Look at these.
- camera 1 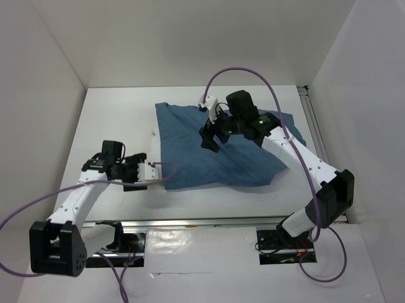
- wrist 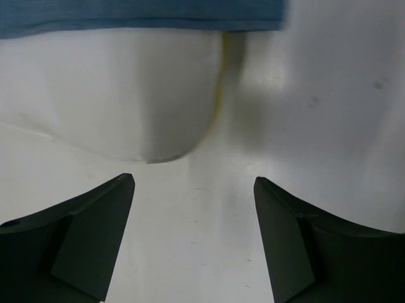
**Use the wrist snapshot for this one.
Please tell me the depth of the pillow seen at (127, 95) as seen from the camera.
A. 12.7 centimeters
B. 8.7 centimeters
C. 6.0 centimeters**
A

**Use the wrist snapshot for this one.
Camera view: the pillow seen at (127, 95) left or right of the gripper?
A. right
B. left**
B

